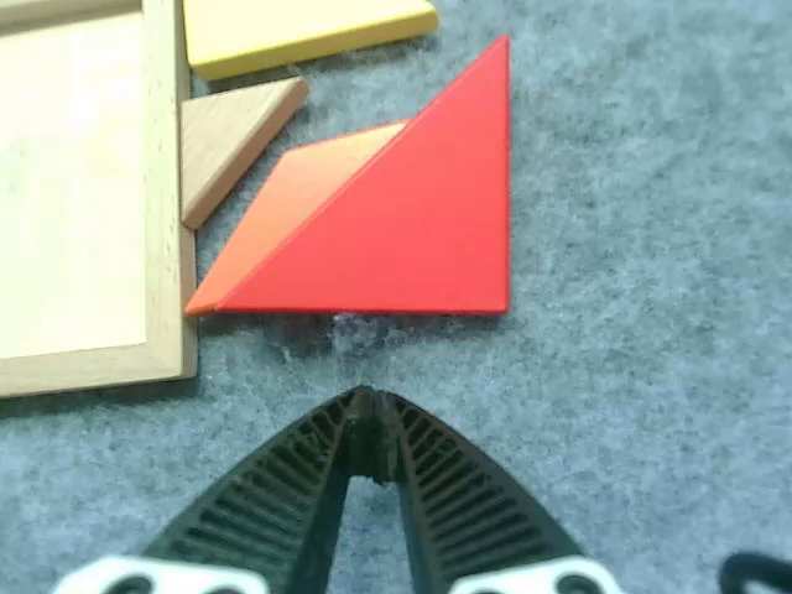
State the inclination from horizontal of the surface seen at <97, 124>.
2 degrees

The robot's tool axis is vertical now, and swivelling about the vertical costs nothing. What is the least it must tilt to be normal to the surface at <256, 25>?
3 degrees

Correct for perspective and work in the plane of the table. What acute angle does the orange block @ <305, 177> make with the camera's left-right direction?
45 degrees

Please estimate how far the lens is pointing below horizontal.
77 degrees

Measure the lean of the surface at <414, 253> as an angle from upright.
80 degrees

